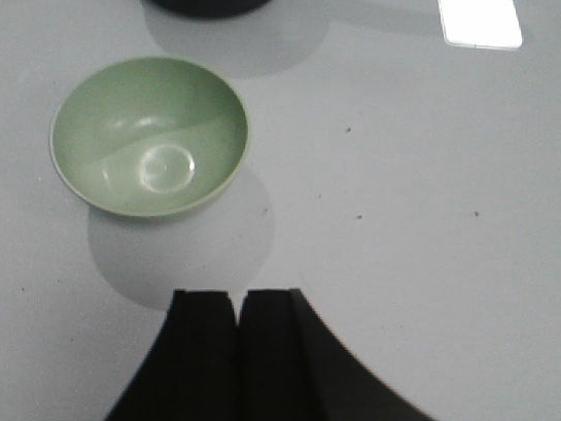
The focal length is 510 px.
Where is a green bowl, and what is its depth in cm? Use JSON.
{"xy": [150, 138], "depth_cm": 41.3}
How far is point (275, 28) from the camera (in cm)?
47.1
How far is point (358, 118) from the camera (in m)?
0.423
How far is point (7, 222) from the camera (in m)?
0.370
